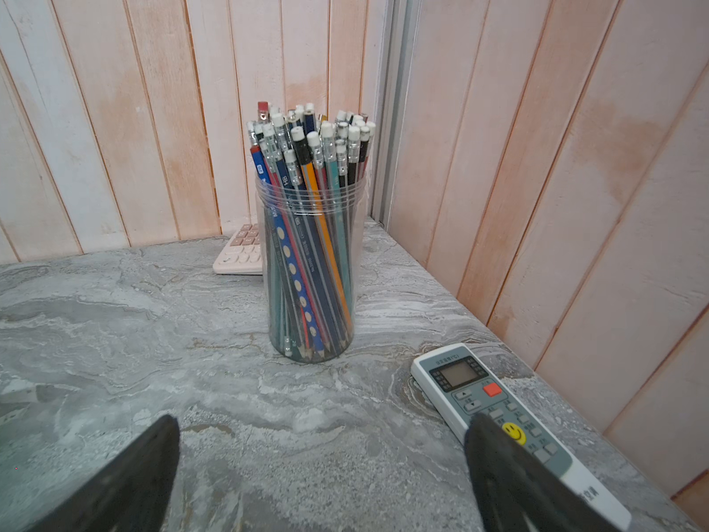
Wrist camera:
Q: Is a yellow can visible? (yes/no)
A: no
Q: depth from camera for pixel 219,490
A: about 17.9 centimeters
